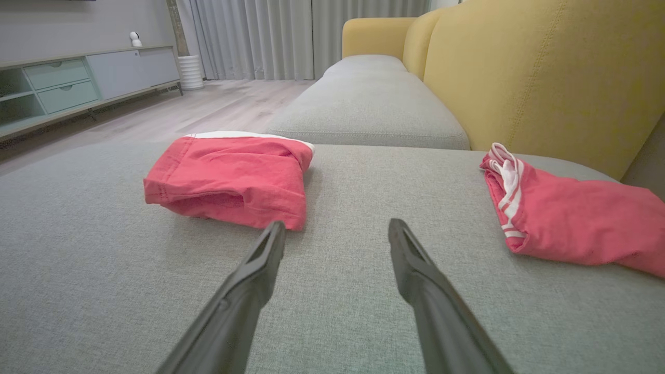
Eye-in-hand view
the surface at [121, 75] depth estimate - 212.7 cm
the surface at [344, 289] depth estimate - 20.3 cm
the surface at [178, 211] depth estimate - 24.1 cm
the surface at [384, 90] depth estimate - 91.8 cm
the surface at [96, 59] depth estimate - 189.7 cm
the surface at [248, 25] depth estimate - 336.4 cm
